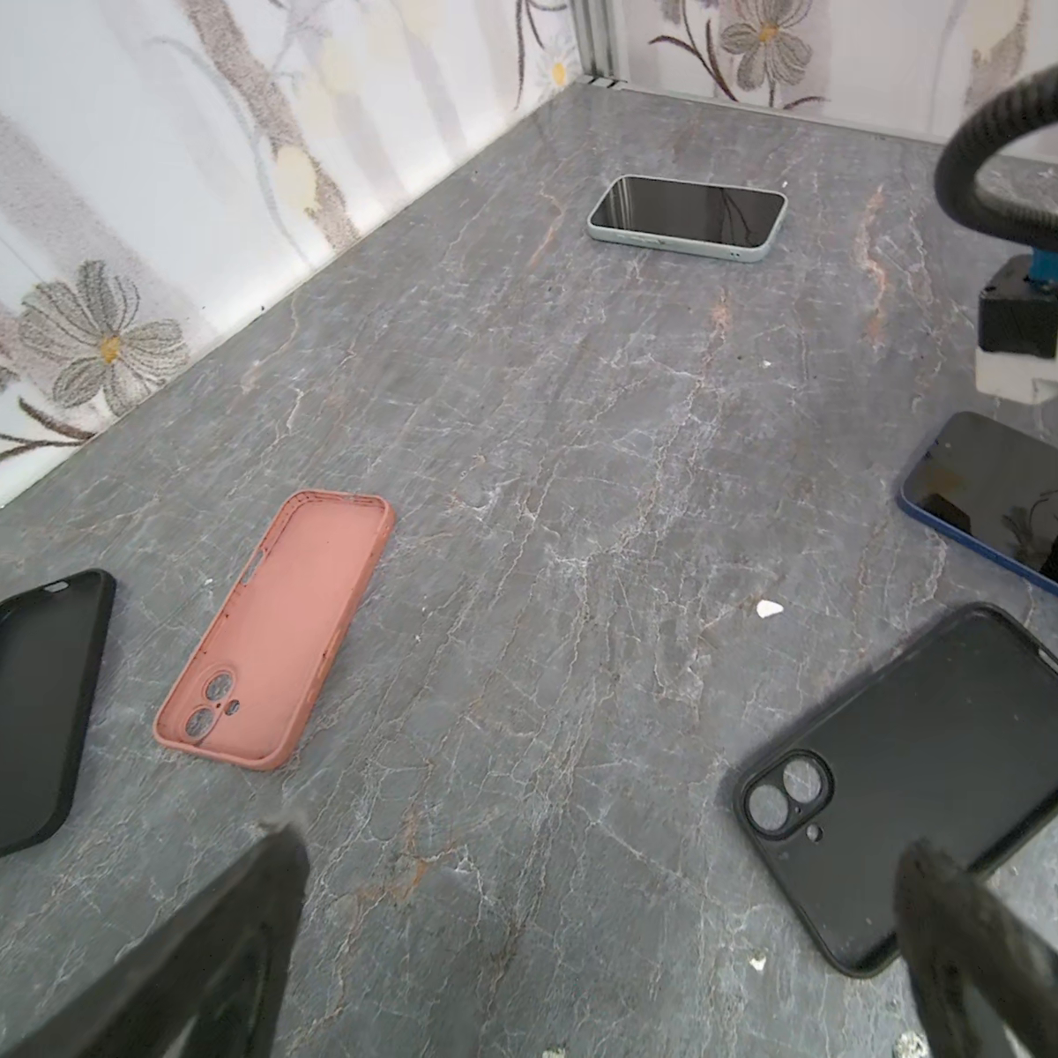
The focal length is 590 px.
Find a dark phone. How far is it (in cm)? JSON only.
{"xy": [658, 207], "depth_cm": 47.8}
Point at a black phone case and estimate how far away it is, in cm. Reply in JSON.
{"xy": [11, 740], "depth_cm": 31.1}
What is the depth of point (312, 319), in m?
0.487
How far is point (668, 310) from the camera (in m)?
0.424
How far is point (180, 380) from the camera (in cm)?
46.9
